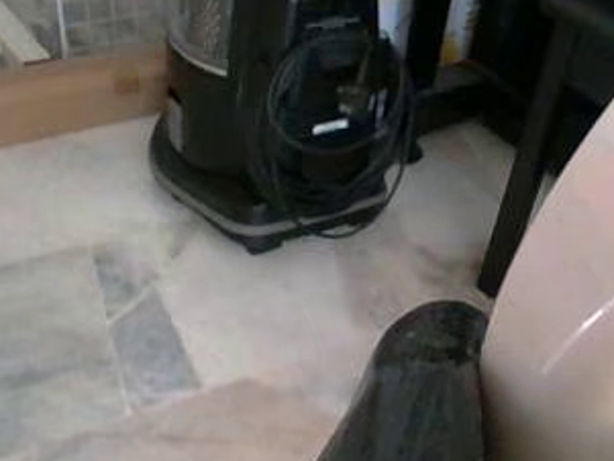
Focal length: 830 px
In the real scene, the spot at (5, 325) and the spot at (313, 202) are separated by 16.2 inches, point to point.
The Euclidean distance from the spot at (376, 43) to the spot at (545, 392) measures 40.3 inches.
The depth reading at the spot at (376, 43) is 41.7 inches.
